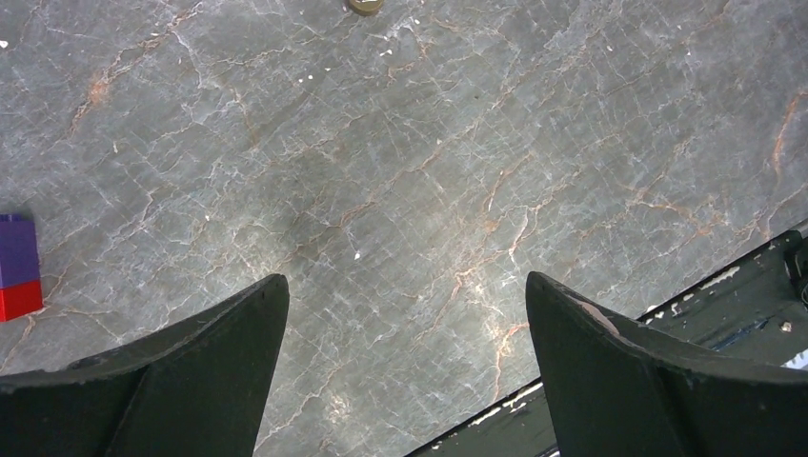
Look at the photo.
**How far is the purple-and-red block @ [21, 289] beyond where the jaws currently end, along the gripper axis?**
About 0.049m

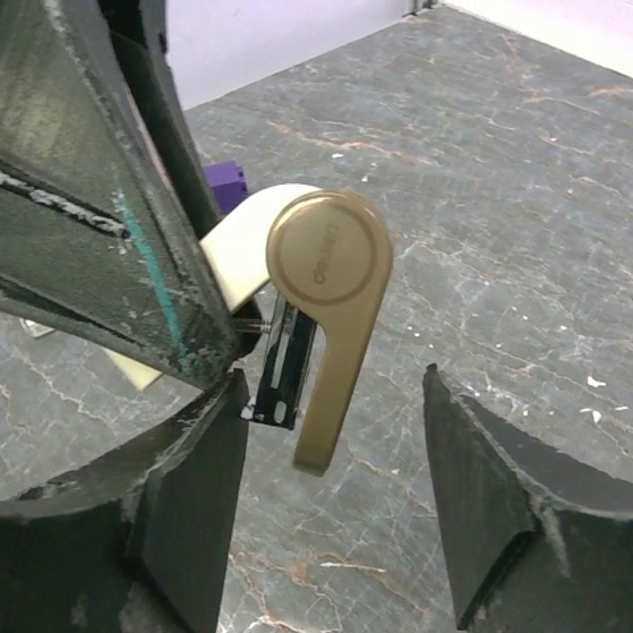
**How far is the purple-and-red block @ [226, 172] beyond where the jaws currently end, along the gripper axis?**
About 0.320m

